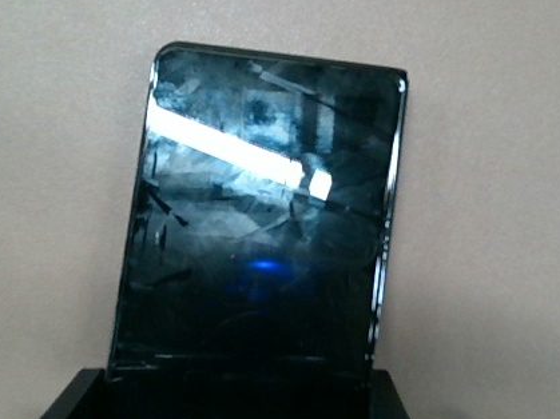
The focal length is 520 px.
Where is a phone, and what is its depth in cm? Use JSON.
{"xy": [255, 260], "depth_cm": 14.2}
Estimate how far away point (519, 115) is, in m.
0.152
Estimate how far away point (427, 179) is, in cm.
15.3
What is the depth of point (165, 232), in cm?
14.3
